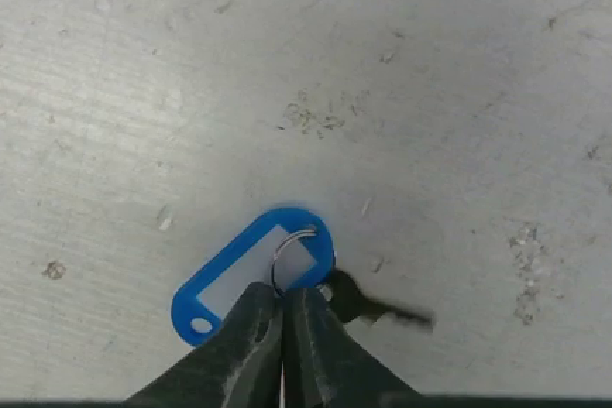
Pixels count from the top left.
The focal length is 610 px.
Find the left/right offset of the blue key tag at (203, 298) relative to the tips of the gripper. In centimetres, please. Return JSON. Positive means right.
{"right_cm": -2.0}
